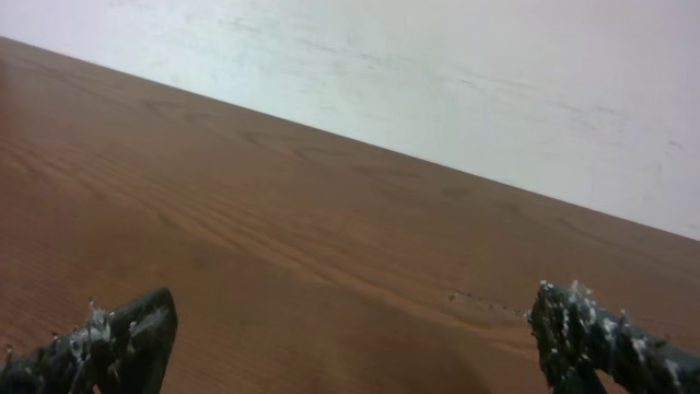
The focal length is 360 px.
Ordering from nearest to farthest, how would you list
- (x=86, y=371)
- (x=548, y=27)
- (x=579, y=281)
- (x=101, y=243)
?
(x=86, y=371) → (x=101, y=243) → (x=579, y=281) → (x=548, y=27)

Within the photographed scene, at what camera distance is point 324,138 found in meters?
0.618

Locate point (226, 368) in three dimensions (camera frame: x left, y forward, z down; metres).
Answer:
(0.085, 0.251, 0.123)

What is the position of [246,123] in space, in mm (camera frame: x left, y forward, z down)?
(174, 615, -125)

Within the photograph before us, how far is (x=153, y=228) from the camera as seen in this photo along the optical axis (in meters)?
0.358

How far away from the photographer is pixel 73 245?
1.052ft

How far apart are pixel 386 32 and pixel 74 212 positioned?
47.2 centimetres

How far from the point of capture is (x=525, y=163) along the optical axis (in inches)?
22.55

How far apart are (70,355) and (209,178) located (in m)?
0.410

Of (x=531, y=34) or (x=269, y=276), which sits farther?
(x=531, y=34)

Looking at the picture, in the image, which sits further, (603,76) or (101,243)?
(603,76)

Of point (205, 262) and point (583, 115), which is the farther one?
point (583, 115)

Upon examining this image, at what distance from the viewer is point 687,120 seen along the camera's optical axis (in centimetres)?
48.3

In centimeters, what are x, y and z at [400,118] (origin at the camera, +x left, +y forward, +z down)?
(-9.2, 60.1, -13.0)

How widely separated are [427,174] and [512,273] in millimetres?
219

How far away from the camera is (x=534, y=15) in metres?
0.482

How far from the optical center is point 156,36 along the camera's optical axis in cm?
66.6

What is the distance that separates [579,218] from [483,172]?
15.5cm

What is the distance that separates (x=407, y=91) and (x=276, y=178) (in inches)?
10.36

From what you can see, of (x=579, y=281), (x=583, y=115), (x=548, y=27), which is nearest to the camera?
(x=579, y=281)

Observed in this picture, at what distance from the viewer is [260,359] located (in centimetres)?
26.1

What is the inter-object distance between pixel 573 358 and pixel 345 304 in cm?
24.9

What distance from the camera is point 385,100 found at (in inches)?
23.37
